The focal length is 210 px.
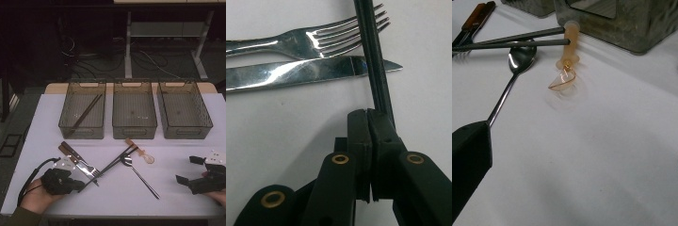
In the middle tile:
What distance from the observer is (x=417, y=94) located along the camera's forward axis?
0.426 ft

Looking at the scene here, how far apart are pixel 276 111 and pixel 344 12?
0.272 ft

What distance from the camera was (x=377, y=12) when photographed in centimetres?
14.4

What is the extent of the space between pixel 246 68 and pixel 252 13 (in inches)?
1.65

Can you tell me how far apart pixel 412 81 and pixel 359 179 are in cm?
8.3

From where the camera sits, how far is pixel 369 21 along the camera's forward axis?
0.307ft

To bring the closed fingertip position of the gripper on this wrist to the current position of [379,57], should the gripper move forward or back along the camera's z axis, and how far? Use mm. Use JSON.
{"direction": "back", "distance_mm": 19}

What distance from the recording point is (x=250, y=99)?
11.1 centimetres

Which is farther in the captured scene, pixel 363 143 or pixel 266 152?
pixel 266 152

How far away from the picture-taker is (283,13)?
0.433 feet

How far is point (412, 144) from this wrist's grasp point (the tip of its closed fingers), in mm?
32

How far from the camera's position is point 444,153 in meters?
0.121

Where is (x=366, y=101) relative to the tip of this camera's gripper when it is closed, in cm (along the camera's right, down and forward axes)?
(0.3, -1.5, 1.0)

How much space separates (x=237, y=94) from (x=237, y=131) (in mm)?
20

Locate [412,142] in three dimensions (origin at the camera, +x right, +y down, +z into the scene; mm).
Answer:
(44, 18, 120)

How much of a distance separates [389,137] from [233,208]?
7.9 centimetres

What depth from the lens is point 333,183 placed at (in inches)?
2.25

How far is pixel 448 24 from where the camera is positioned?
6.00 inches

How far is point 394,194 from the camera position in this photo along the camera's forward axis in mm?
72

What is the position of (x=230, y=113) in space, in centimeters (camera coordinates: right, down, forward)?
(-5.6, 0.0, 10.8)

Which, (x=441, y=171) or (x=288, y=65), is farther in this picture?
(x=288, y=65)

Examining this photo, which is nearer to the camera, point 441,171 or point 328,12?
point 441,171

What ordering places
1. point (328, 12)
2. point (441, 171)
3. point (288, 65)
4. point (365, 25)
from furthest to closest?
point (328, 12), point (288, 65), point (365, 25), point (441, 171)

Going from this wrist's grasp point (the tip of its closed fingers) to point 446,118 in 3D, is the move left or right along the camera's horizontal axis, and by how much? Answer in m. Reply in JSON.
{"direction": "right", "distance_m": 0.055}

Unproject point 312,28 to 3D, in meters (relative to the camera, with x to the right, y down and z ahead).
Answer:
(-0.017, -0.053, 0.128)

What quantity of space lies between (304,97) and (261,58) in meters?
0.033

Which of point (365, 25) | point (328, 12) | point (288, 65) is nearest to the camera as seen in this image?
point (365, 25)
